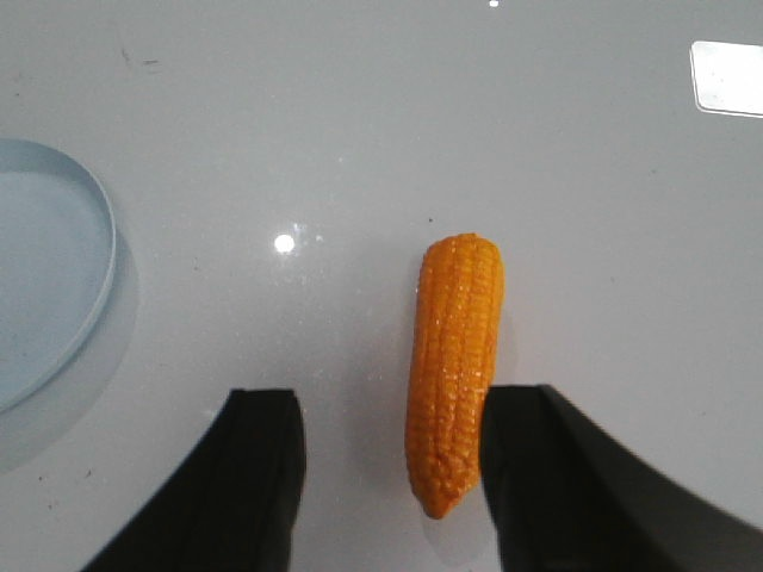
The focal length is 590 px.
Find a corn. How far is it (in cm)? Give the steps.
Position in the image: (461, 268)
Opposite edges: (435, 518), (467, 233)
Apparent size = √((467 − 435)² + (518 − 233)²) = 287 px
True size ≈ 13.7 cm
Distance = focal length × true size ÷ apparent size = 590 × 13.7 ÷ 287 = 28.2 cm
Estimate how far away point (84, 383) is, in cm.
31.1
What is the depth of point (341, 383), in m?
0.310
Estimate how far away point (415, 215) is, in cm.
35.9
